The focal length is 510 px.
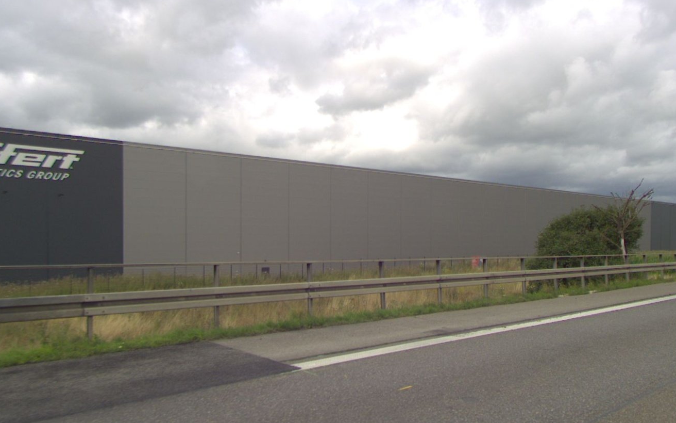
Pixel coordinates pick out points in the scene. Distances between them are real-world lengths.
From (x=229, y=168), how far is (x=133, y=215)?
13273 mm

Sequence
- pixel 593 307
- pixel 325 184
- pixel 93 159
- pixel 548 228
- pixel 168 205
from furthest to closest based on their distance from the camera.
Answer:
1. pixel 325 184
2. pixel 168 205
3. pixel 93 159
4. pixel 548 228
5. pixel 593 307

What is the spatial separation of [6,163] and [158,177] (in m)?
15.0

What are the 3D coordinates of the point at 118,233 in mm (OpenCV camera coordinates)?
(-24645, 2399, 57789)

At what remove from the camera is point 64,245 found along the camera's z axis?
54419 millimetres

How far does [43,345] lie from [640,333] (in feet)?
66.7

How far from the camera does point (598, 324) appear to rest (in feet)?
30.3

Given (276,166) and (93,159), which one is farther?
(276,166)

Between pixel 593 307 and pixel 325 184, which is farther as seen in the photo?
pixel 325 184

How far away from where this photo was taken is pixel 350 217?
7829cm

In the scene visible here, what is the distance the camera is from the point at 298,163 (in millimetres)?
72741

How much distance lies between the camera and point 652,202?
2684cm

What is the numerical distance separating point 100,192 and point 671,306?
2220 inches

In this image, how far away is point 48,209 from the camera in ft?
176

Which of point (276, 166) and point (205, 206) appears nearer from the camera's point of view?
point (205, 206)

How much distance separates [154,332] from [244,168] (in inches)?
1825

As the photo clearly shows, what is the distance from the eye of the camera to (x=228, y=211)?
66.0 meters

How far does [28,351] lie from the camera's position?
62.2 ft

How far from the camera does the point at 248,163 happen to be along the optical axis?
67.9 m

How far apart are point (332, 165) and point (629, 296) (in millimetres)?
63336

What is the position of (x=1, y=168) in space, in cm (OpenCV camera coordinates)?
(-3322, -401, 5126)

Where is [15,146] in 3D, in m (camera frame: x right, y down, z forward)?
(-32.31, -6.19, 52.04)

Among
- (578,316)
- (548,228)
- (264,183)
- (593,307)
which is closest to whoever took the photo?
(578,316)
